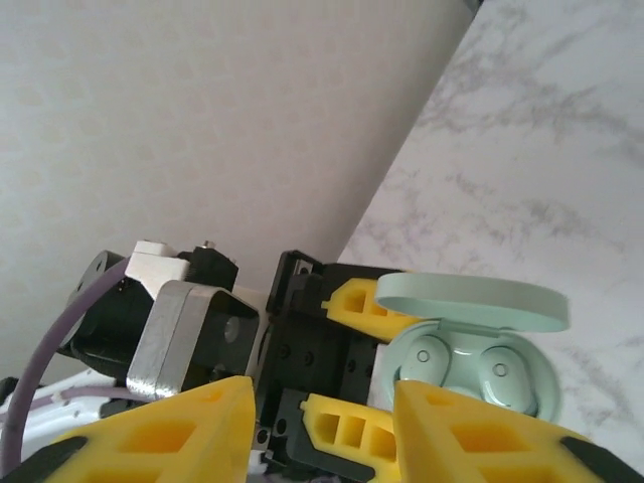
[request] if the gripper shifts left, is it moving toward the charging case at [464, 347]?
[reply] No.
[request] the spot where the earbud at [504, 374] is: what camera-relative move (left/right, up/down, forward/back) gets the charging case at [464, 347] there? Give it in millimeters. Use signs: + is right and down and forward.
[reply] (8, 5, -13)
